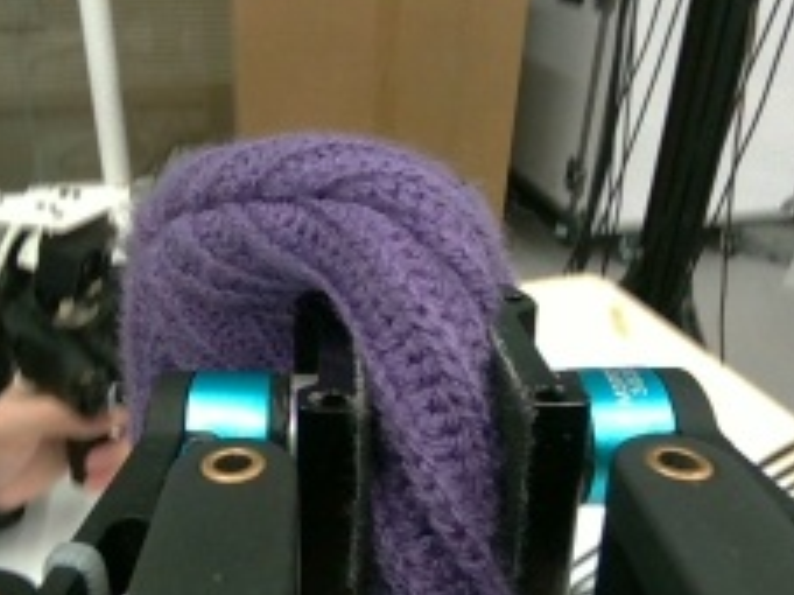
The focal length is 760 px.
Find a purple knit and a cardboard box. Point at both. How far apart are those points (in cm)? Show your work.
Purple knit: at (285, 218), depth ≈ 10.2 cm
Cardboard box: at (376, 36), depth ≈ 181.8 cm
Gap in the image plane ≈ 66.0 cm
Depth gap = 181.8 - 10.2 = 171.6 cm
Distance = sqrt(gap in the image plane^2 + depth gap^2) = sqrt(66.0^2 + 171.6^2) = 183.9 cm
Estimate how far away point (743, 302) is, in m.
2.096
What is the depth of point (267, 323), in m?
0.110
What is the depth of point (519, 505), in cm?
8.6
